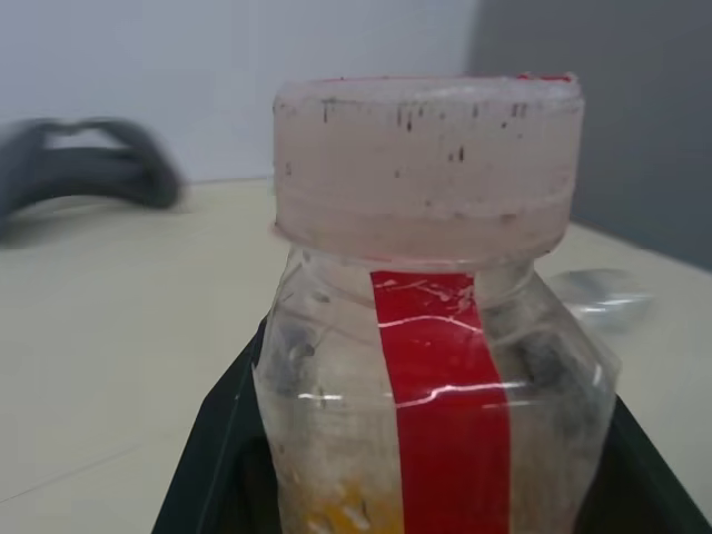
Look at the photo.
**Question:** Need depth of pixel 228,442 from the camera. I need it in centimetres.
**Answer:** about 6.1 centimetres

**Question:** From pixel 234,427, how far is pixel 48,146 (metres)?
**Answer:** about 0.393 metres

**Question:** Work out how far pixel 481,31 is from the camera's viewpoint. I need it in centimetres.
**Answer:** about 81.9 centimetres

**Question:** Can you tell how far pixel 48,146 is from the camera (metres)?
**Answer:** about 0.355 metres

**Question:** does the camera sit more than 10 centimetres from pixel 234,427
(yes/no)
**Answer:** no

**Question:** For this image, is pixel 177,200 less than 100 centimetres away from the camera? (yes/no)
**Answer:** yes

